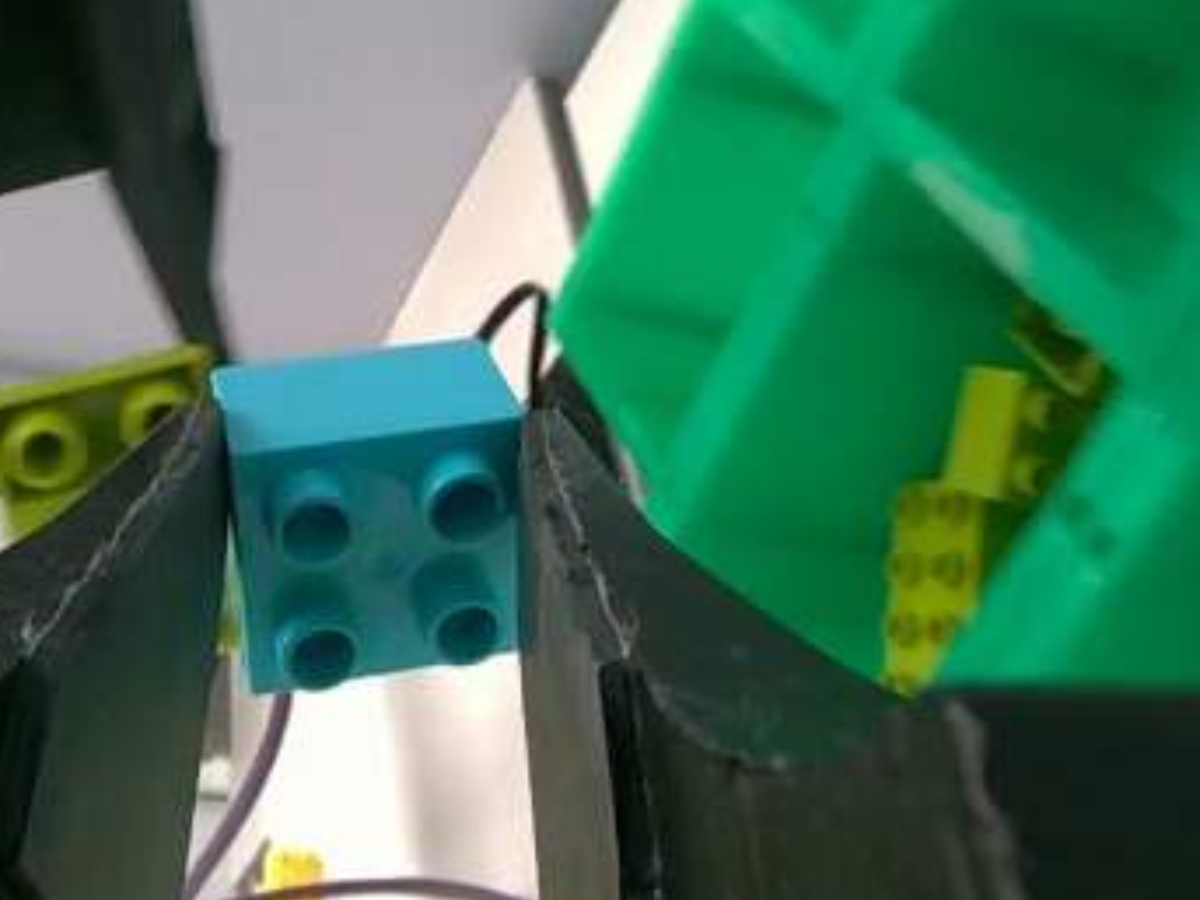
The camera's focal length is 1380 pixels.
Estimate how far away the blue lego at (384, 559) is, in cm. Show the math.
Real size: about 3.5 cm
Edge pixels: (362, 355), (397, 672)
Size in the image = sqrt((397 - 362)^2 + (672 - 355)^2) = 319 px
Distance from the camera = focal length * real size / size in the image = 1380 * 3.5 / 319 = 15.1 cm
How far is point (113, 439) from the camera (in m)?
0.19
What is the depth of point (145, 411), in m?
0.19
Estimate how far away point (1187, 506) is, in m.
0.23
